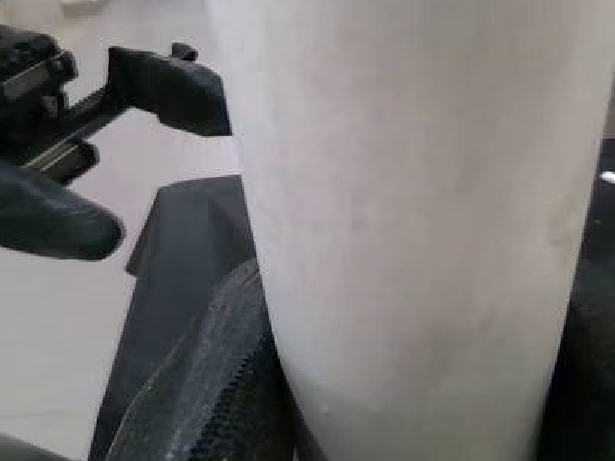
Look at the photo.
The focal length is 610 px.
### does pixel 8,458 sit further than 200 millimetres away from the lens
Yes

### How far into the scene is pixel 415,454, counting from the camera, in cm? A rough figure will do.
7 centimetres

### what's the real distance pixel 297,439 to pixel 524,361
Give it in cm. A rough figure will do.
3 centimetres

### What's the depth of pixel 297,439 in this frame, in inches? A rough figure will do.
3 inches

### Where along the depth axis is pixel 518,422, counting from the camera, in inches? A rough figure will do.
3 inches

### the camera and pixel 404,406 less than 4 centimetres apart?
No

